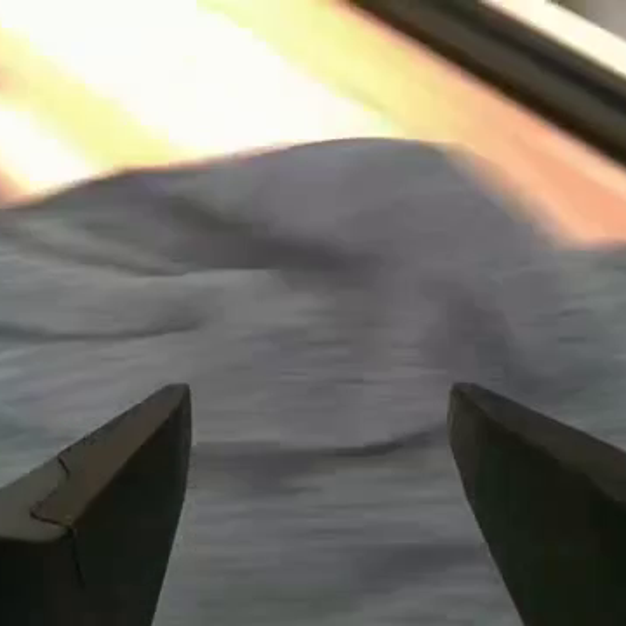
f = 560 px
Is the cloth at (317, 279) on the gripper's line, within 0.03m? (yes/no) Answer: Yes.
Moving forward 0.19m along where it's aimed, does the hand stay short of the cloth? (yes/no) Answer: No.
